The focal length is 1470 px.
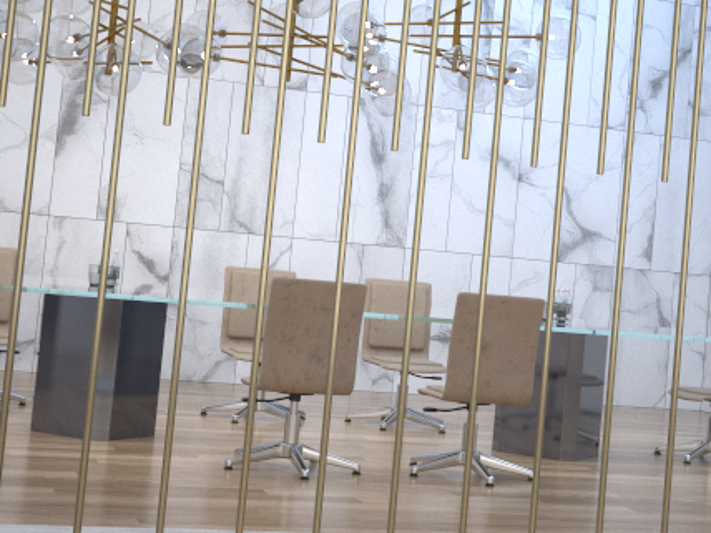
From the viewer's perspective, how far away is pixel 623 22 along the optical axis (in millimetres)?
13278

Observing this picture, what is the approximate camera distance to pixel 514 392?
788 cm

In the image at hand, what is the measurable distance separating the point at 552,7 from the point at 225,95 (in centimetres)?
309

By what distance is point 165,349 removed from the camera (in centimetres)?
1224

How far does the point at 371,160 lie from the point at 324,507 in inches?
248

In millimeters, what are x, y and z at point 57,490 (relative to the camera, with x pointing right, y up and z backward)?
(-1291, -969, -6594)

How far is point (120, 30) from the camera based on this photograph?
8323mm

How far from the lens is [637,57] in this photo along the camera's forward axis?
192 inches

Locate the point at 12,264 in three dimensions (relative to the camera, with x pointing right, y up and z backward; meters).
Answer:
(-2.23, 0.02, -9.78)

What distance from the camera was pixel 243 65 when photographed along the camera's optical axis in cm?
1234

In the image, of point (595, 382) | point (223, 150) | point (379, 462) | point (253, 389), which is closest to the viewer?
point (253, 389)

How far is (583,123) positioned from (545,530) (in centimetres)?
720

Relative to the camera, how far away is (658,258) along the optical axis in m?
13.4

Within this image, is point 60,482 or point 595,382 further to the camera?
point 595,382

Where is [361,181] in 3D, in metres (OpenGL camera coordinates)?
(0.05, 0.73, -12.65)

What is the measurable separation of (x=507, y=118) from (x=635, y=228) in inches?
62.6

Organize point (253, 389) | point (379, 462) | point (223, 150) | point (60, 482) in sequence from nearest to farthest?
point (253, 389)
point (60, 482)
point (379, 462)
point (223, 150)

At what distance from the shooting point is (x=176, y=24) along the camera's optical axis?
4.45 meters

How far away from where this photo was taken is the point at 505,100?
28.1ft

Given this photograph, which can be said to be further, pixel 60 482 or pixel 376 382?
pixel 376 382

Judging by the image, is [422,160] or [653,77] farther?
[653,77]

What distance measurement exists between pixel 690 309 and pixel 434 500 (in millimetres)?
6994

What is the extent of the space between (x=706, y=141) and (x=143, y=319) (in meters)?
6.90
